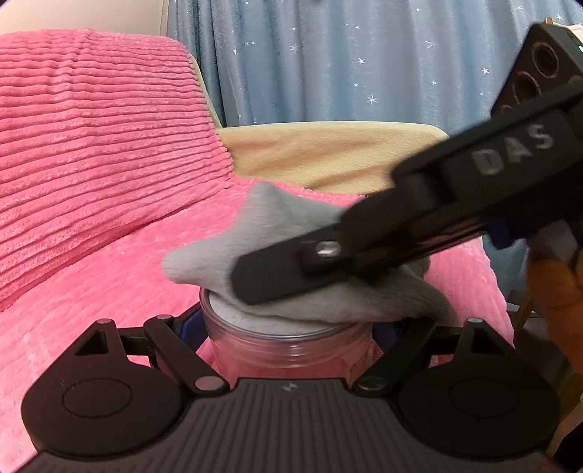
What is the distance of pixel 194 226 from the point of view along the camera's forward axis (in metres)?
0.414

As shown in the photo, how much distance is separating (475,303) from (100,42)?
706mm

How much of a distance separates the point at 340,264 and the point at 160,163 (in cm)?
48.2

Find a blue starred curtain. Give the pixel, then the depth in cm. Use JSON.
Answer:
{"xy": [347, 60], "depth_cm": 58.7}

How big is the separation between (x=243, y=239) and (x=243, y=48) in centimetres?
76.0

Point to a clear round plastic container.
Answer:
(288, 344)

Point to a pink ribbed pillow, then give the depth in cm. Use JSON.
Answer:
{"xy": [92, 145], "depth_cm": 32.7}

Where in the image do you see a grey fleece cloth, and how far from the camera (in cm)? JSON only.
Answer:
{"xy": [232, 241], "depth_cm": 11.4}

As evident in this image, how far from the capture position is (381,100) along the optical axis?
604 mm

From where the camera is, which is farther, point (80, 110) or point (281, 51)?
point (281, 51)

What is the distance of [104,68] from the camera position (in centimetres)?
34.0

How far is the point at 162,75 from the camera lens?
47.1cm

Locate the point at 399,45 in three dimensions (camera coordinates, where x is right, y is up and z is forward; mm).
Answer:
(261, 464, 518)

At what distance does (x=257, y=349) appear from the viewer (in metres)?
0.098

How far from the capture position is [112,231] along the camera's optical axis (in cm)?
36.0

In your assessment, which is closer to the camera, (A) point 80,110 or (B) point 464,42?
(A) point 80,110

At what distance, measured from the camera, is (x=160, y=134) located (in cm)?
46.3

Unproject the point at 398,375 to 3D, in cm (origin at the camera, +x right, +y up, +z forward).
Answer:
(2.8, -3.7, 6.2)

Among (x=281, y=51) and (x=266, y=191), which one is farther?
(x=281, y=51)

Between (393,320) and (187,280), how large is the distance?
0.088 m

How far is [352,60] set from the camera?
22.91 inches
